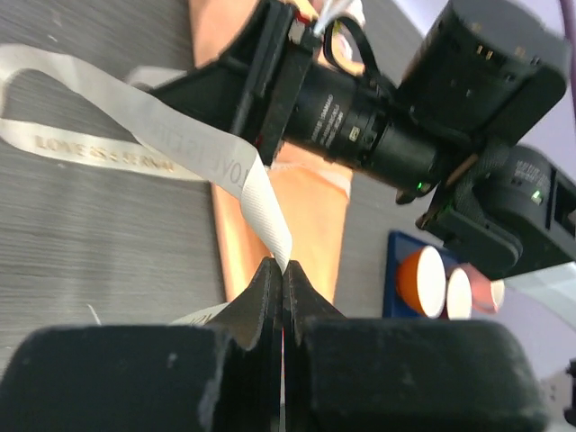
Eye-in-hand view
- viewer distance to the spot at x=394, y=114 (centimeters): 21.0
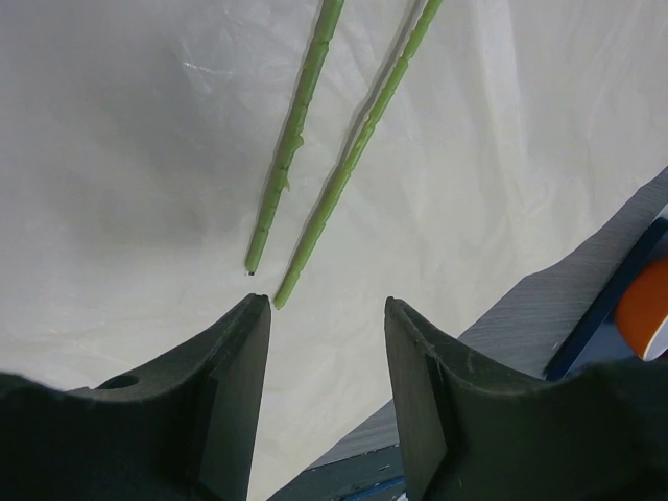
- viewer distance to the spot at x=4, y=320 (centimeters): 14.4
